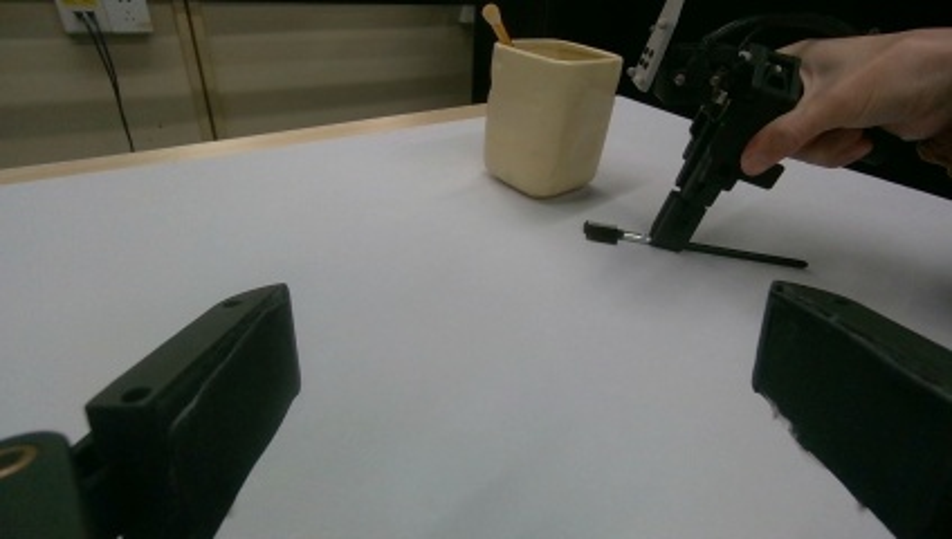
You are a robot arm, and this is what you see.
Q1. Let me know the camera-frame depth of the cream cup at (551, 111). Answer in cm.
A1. 36 centimetres

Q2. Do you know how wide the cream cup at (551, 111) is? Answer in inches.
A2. 4 inches

